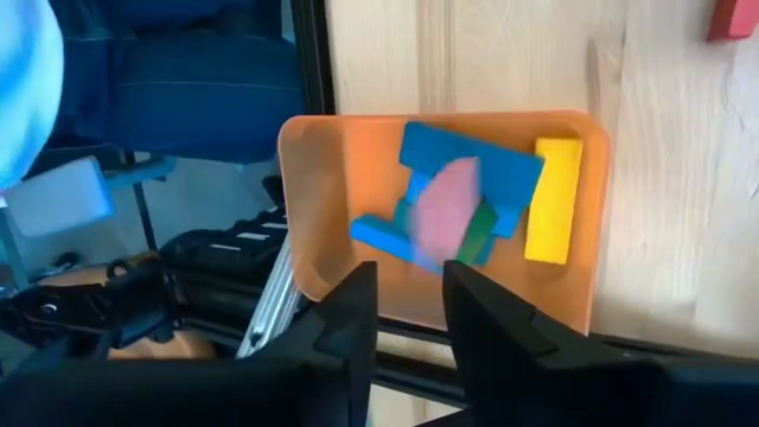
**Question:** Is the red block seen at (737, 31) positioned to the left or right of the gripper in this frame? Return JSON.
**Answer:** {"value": "right"}

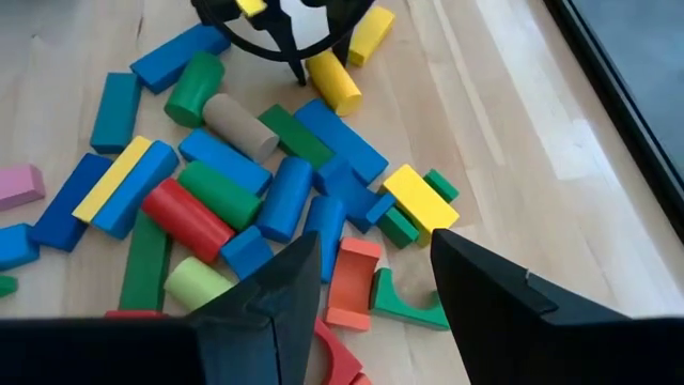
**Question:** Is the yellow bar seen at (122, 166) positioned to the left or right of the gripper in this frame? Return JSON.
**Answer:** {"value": "left"}

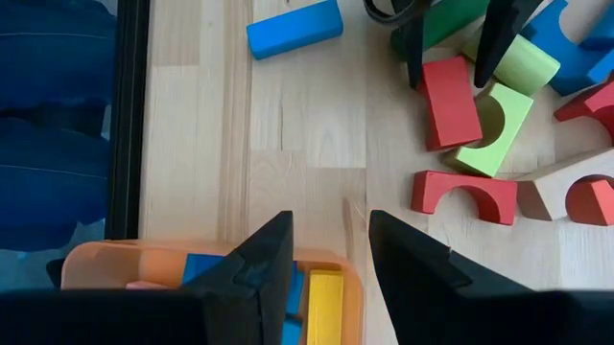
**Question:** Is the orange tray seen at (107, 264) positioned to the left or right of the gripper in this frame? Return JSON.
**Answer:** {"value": "left"}

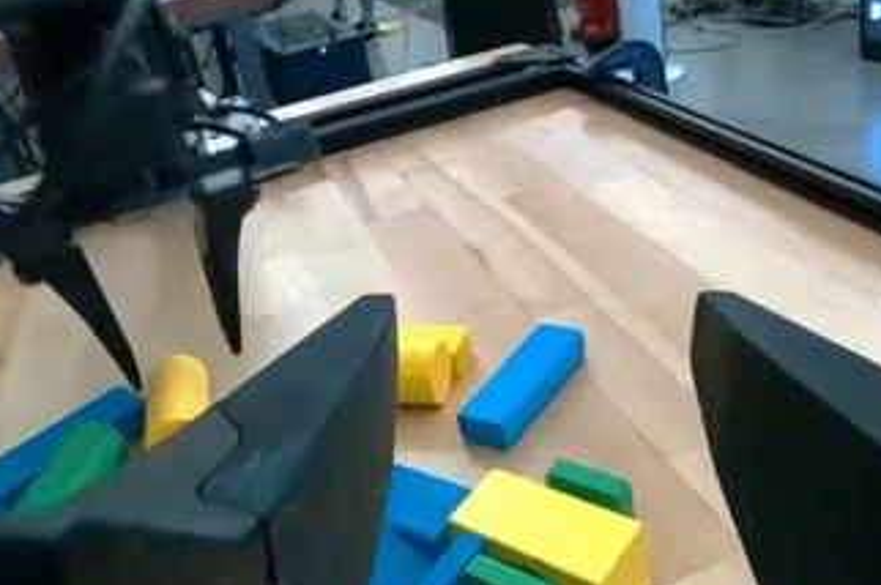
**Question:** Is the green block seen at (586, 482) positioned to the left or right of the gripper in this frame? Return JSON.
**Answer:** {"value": "right"}

